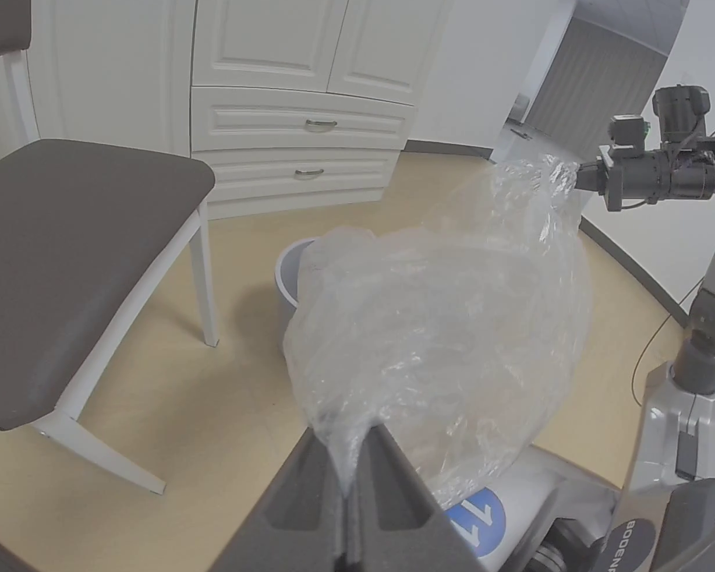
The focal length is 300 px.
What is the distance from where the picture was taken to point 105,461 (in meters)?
0.25

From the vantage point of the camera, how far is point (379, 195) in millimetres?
1297

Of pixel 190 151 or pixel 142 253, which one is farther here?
pixel 190 151

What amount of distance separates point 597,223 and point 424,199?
1.44 m

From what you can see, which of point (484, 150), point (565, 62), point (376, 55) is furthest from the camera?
point (565, 62)

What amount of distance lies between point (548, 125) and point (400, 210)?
6.09 metres

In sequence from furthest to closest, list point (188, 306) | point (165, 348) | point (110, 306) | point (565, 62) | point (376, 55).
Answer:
point (565, 62)
point (376, 55)
point (188, 306)
point (165, 348)
point (110, 306)

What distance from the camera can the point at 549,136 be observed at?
519.6 cm

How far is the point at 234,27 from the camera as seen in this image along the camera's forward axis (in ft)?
1.76

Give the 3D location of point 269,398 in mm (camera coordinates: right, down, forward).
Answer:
(-186, 242, 615)

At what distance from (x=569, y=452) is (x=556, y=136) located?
658.1 cm

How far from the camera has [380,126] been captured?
39.17 inches

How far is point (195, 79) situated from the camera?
58.4cm

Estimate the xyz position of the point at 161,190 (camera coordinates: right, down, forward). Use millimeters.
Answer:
(-234, -110, 306)

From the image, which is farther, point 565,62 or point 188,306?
point 565,62

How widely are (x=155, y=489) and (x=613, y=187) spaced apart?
762 millimetres

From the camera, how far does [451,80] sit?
161.6 centimetres

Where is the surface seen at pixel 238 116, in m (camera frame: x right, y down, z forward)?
(-0.329, -0.464, 0.718)

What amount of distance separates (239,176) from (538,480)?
3.399 feet

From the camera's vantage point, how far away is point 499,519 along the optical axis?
31.9 centimetres

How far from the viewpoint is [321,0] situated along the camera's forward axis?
580 mm

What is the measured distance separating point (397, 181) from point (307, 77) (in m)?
0.87

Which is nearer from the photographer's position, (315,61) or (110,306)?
(110,306)
